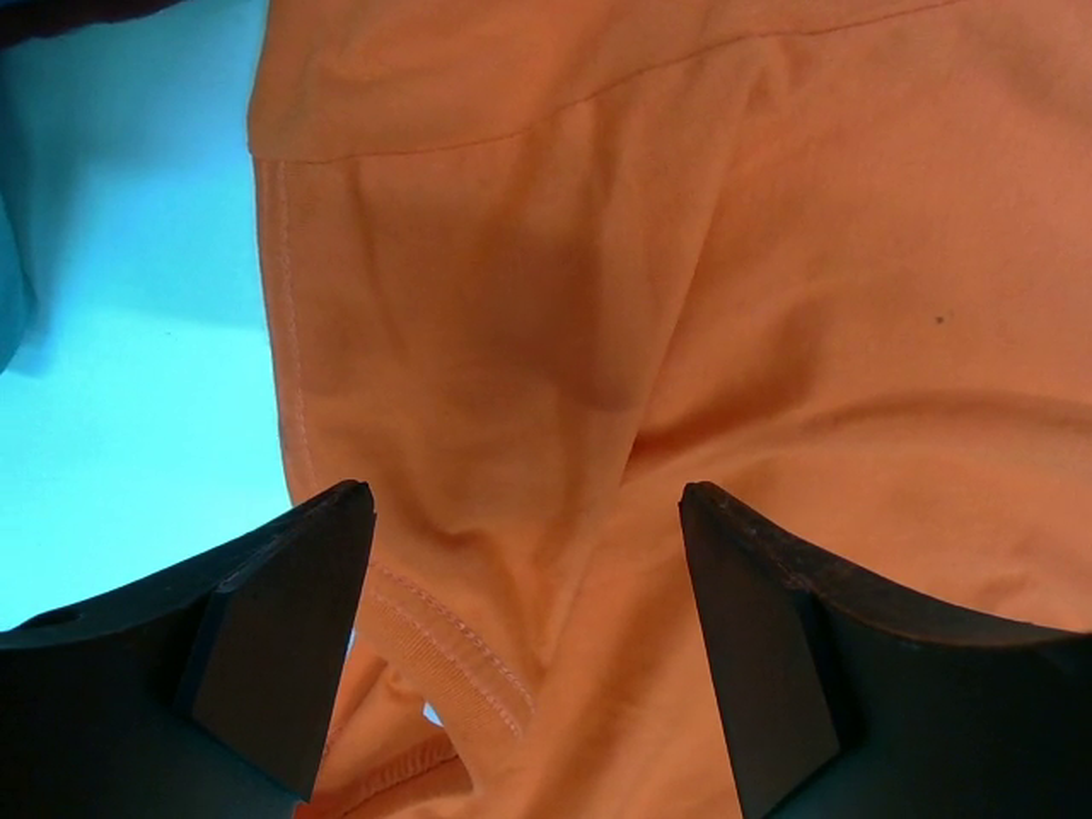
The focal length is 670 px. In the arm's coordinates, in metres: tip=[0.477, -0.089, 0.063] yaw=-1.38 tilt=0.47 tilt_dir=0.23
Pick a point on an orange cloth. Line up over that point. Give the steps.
Orange cloth: at (601, 255)
Where the gripper would land: (531, 436)
Offset right in the image ≈ 0.017 m
Offset up in the image ≈ 0.048 m
Image right, in the arm's axes = (cos(yaw), sin(yaw)) = (cos(-1.38), sin(-1.38)) = (0.190, -0.982)
Image up, in the arm's axes = (-sin(yaw), cos(yaw)) = (0.982, 0.190)
Move = offset right · image right + offset up · image up = 0.017 · (0.190, -0.982) + 0.048 · (0.982, 0.190) = (0.050, -0.008) m
Goal = tip + move = (0.477, -0.089) + (0.050, -0.008) = (0.527, -0.097) m
Distance to move = √(0.050² + (-0.008)²) = 0.051 m
Lined up before the move (within 0.02 m)? 0.051 ≥ 0.02, so no
